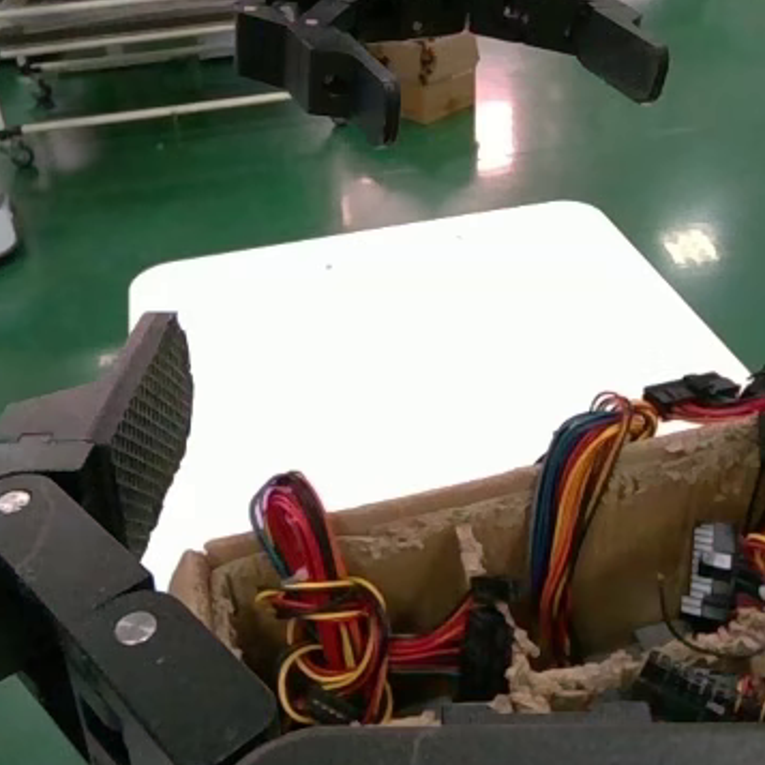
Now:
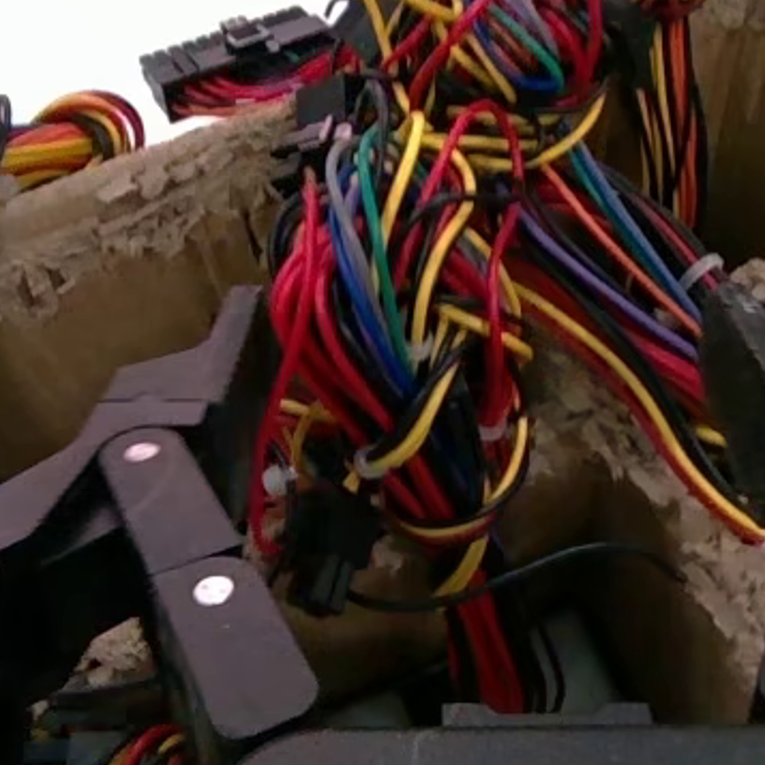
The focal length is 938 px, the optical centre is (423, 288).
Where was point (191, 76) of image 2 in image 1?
[671, 399]
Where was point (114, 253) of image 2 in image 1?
[660, 479]
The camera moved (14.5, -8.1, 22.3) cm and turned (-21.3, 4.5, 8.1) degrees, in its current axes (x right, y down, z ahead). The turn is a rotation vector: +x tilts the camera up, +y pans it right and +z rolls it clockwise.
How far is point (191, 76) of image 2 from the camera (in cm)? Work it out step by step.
Match in image 1: (671, 399)
Lens distortion: small
With the camera's turn undone = (671, 399) rotated by (21.3, -4.5, -8.1) degrees = (588, 15)
Disparity in x = 588 - 191 = 397 px
Pixels from centre = 588 - 423 = 165 px
Depth = (focal length * move right - pixels from centre * move ahead) / disparity = (938 * 14.5 - 165 * 22.3) / 397 = (13601 - 3679.5) / 397 = 9921.5 / 397 = 25.0 cm
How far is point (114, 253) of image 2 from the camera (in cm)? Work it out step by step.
Match in image 1: (660, 479)
Lens distortion: small
With the camera's turn undone = (660, 479) rotated by (21.3, -4.5, -8.1) degrees = (582, 97)
Disparity in x = 582 - 114 = 468 px
Pixels from centre = 582 - 423 = 159 px
Depth = (focal length * move right - pixels from centre * move ahead) / disparity = (938 * 14.5 - 159 * 22.3) / 468 = (13601 - 3545.7) / 468 = 10055.3 / 468 = 21.5 cm
